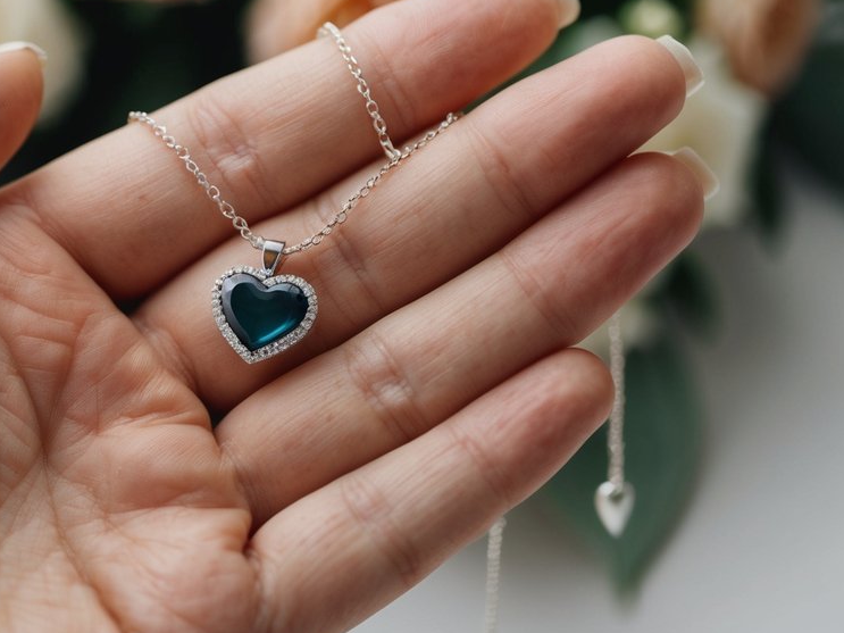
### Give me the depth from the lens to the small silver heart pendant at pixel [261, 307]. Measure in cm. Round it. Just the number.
24

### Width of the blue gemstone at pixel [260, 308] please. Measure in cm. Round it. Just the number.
1

